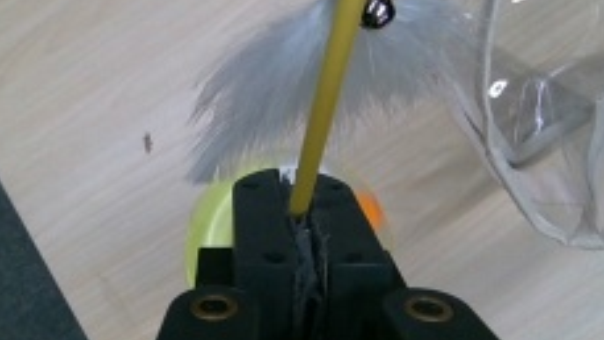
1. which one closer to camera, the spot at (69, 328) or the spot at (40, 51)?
spot at (40, 51)
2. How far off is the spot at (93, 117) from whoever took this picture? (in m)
0.424
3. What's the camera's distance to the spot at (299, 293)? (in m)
0.090
